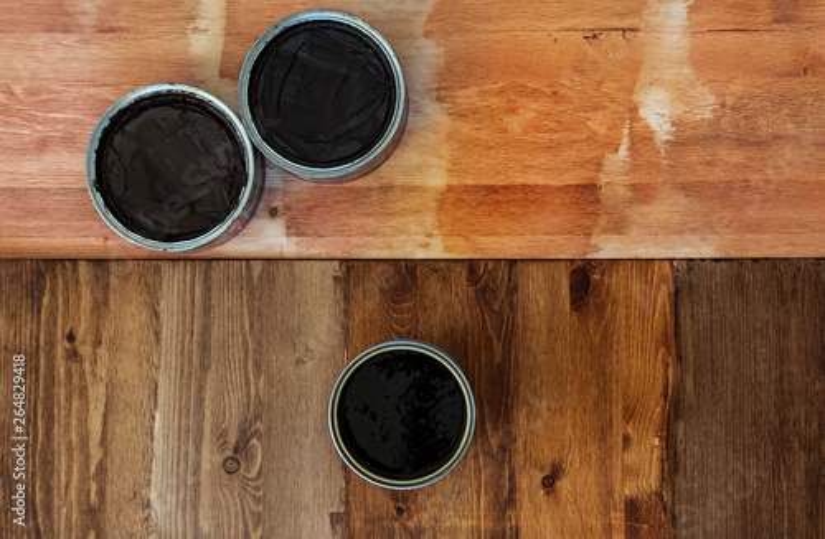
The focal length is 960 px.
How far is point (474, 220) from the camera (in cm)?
61.1
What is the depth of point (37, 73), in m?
0.62
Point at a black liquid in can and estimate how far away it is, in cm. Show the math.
Location: (403, 416)
Edges: (368, 478), (436, 355)
Apparent span = √((436 - 368)² + (478 - 355)²) = 141 px
Physical span ≈ 8.5 cm
Distance = focal length × physical span / apparent span = 960 × 8.5 / 141 = 57.9 cm
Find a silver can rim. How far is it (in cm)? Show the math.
Location: (212, 106)
Edges: (141, 246), (202, 91)
Apparent span = √((202 - 141)² + (246 - 91)²) = 167 px
Physical span ≈ 10.0 cm
Distance = focal length × physical span / apparent span = 960 × 10.0 / 167 = 57.5 cm
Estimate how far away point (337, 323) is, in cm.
61.5
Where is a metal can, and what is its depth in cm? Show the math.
Location: (174, 168)
Edges: (94, 131), (254, 210)
Apparent span = √((254 - 94)² + (210 - 131)²) = 178 px
Physical span ≈ 10.8 cm
Distance = focal length × physical span / apparent span = 960 × 10.8 / 178 = 58.2 cm
